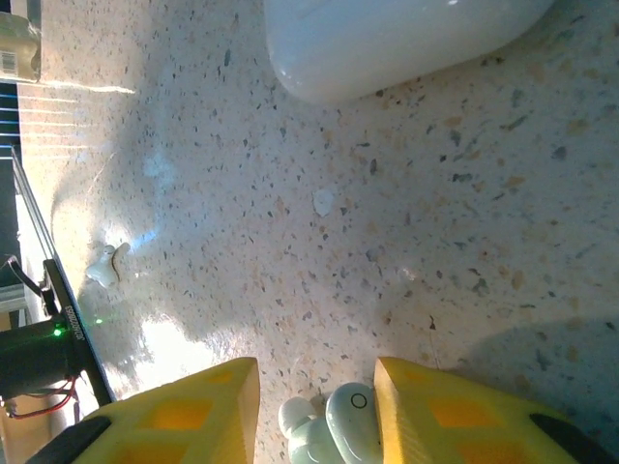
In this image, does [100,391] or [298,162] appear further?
[100,391]

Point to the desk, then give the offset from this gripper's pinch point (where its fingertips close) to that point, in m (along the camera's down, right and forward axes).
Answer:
[320, 251], offset (-0.030, 0.001, 0.017)

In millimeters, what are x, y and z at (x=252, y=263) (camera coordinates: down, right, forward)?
(10, -21, 136)

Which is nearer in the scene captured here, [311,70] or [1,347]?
[311,70]

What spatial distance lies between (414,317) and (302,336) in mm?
44

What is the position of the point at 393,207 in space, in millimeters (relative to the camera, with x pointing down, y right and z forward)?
(-7, 19, 90)

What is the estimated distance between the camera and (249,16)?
0.117m

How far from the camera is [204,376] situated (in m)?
0.079

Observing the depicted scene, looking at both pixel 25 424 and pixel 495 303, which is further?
pixel 25 424

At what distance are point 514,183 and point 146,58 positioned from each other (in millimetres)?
170

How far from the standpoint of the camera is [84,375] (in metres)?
0.352

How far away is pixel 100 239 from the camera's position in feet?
0.901

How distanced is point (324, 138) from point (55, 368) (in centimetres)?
37.4

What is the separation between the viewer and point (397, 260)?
0.091 metres

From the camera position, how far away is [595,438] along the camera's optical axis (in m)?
0.067

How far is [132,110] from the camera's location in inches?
7.69

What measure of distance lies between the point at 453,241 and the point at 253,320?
85 mm

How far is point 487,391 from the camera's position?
0.070 metres
